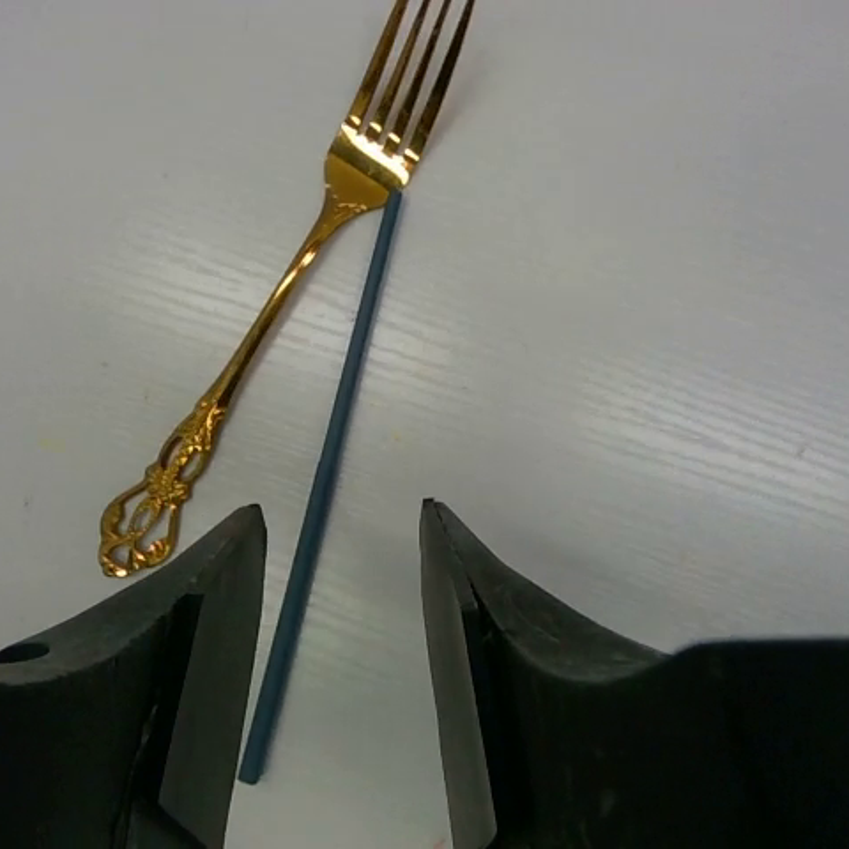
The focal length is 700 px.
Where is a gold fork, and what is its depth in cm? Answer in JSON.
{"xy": [372, 160], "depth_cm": 21.0}
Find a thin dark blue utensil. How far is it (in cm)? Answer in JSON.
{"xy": [269, 699], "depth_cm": 21.3}
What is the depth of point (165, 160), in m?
0.224
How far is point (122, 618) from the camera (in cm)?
8.6
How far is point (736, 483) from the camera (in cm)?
19.7
